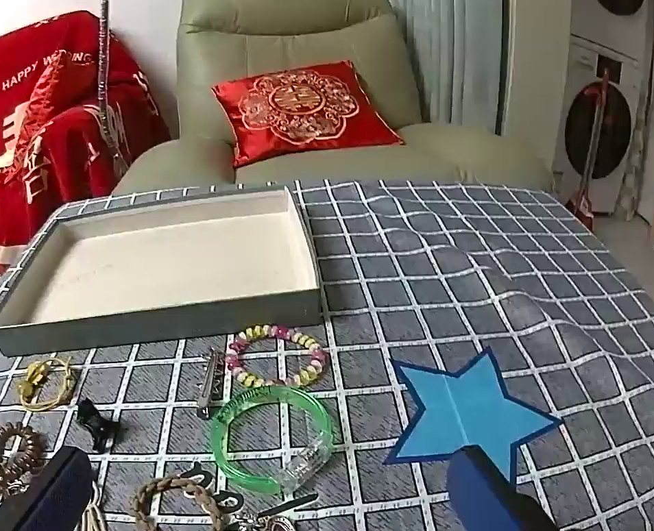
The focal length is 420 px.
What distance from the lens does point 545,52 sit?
3.690 ft

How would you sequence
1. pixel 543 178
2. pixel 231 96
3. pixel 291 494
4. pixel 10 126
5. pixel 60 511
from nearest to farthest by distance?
pixel 60 511 → pixel 291 494 → pixel 543 178 → pixel 231 96 → pixel 10 126

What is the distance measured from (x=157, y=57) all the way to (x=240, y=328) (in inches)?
64.32

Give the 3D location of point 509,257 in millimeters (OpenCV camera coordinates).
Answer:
(203, -15, 439)

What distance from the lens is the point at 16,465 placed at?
0.20 m

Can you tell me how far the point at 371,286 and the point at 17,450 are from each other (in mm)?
325

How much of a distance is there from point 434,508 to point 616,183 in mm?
2271

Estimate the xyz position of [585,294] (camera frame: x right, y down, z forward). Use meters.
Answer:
(0.277, 0.020, 0.388)

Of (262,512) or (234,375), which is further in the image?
(234,375)

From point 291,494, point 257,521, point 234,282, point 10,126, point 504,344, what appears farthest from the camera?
point 10,126

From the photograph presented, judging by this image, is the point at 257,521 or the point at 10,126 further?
the point at 10,126

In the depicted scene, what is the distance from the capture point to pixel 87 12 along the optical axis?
1.26 meters

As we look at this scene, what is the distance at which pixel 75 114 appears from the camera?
0.88 m

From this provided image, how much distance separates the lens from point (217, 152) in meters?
1.02

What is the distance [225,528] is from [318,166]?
80.7cm

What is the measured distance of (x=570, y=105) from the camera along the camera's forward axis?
151.5cm

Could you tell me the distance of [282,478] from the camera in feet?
0.73

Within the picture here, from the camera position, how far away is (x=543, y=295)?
0.38 m

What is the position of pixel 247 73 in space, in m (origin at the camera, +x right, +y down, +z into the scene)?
(-0.226, -0.606, 1.207)

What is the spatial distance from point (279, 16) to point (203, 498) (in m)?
1.39

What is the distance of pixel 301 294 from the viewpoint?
319mm

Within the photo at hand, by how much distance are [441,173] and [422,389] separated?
688mm

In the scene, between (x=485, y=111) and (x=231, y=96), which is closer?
(x=231, y=96)
